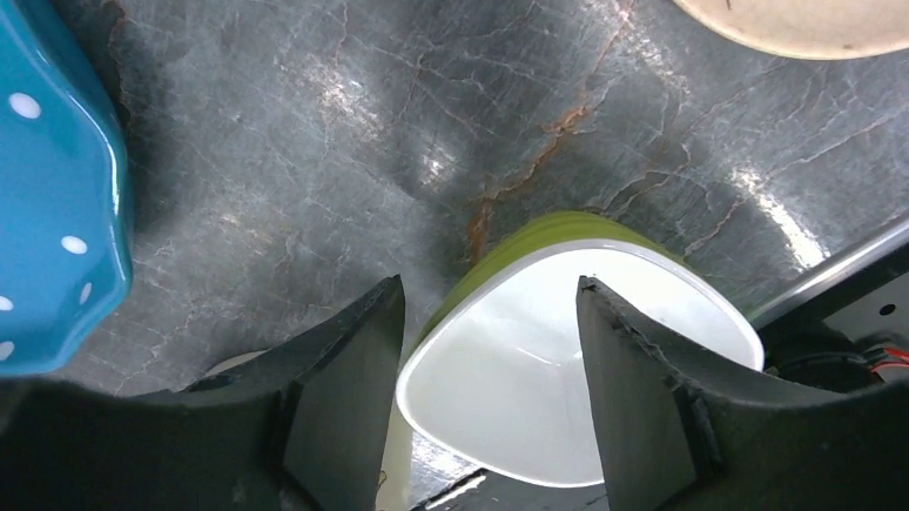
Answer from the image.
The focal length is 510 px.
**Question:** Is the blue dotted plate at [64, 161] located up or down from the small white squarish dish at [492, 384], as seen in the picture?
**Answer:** Up

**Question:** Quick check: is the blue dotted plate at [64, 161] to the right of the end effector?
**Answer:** No

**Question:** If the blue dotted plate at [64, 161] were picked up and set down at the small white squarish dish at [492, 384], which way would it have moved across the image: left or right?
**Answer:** Right

